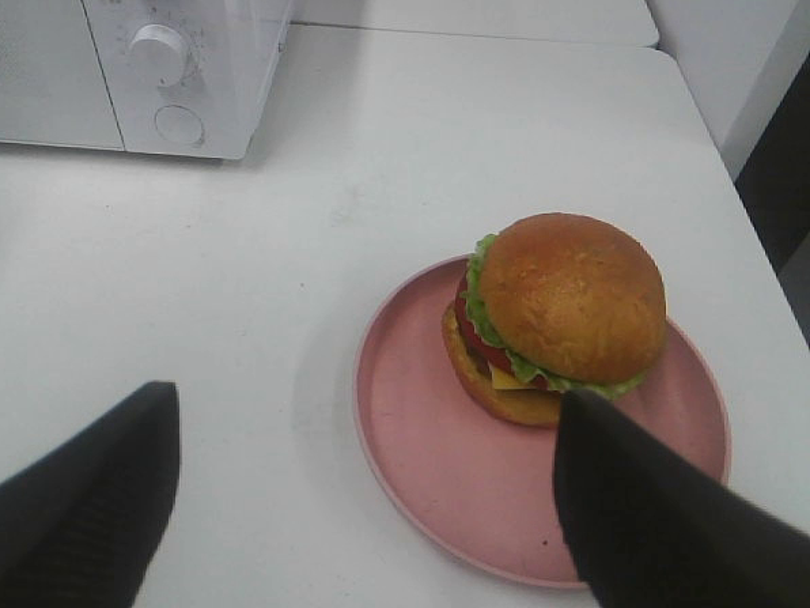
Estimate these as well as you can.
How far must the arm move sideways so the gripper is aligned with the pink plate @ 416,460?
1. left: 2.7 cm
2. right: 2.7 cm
2
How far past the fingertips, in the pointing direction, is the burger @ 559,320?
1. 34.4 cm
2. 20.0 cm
2
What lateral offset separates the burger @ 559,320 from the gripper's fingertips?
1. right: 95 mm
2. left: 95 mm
1
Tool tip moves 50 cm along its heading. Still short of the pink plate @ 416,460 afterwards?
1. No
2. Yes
1
